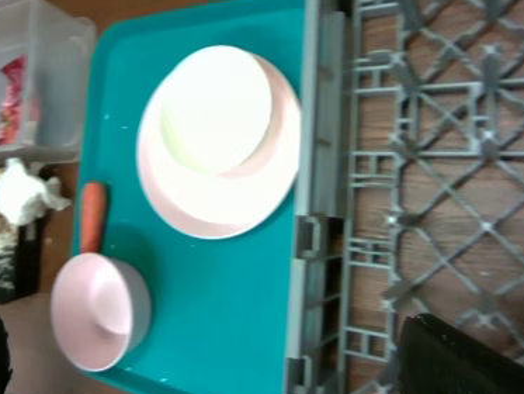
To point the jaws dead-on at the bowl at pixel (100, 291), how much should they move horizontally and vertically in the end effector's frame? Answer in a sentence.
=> The in-plane displacement from the gripper axis to the bowl at pixel (100, 291) amounts to 11.8 centimeters to the left and 26.6 centimeters down.
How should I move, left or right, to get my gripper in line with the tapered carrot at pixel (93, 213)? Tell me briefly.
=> Hmm, left.
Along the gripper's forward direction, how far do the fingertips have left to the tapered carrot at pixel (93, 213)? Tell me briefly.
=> Roughly 38.3 centimeters.
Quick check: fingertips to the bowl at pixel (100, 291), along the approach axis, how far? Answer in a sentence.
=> The bowl at pixel (100, 291) is 33.6 centimeters ahead.
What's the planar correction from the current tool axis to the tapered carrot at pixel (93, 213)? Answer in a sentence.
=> You'd move 12.9 centimeters to the left and 19.2 centimeters down.
